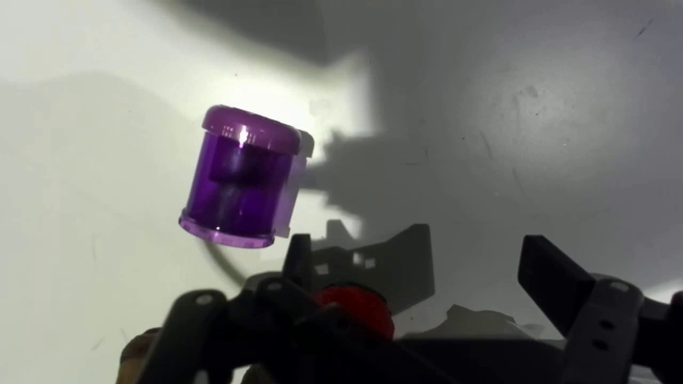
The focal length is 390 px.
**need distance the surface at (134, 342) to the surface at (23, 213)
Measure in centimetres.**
9.5

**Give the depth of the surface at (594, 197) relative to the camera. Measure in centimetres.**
21.8

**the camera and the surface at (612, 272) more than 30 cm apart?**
nope

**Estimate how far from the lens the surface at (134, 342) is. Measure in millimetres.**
216

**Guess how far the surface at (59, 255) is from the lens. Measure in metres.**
0.222

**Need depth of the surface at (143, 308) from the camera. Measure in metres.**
0.226

